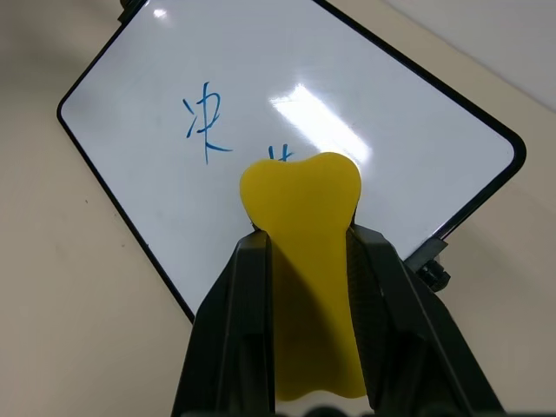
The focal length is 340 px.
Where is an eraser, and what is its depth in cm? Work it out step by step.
Pixel: (300, 217)
Opposite edges: (299, 161), (310, 392)
Apparent size = sqrt((310 - 299)^2 + (392 - 161)^2) = 231 px
Physical size ≈ 6.4 cm
Distance from the camera = focal length * physical size / apparent size = 340 * 6.4 / 231 = 9.4 cm
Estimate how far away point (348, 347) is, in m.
0.093
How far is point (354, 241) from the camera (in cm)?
8.9
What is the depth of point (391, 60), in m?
0.164
